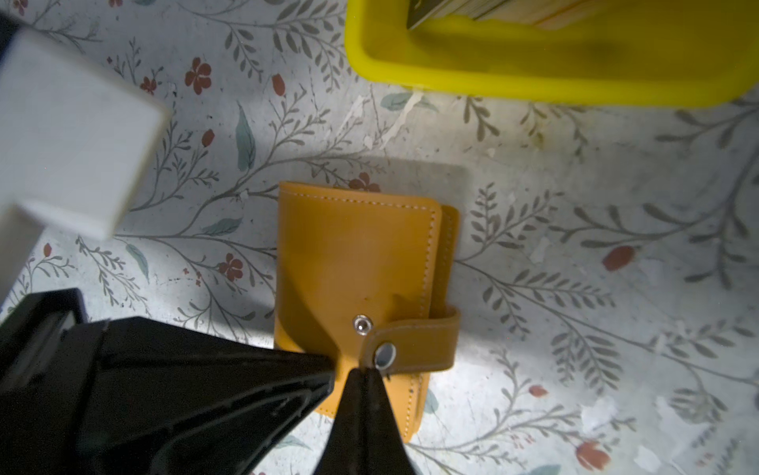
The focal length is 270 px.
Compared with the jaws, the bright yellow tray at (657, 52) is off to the right.
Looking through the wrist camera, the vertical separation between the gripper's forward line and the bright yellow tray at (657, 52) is 0.10 m up.
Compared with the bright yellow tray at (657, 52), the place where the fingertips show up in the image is lower.
